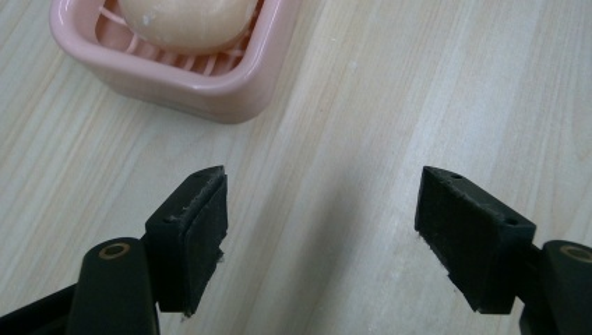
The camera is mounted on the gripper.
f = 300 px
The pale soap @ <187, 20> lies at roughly 4.3 inches from the camera.
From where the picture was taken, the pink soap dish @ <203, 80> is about 4.4 inches away.
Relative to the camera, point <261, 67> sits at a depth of 4.5 inches.
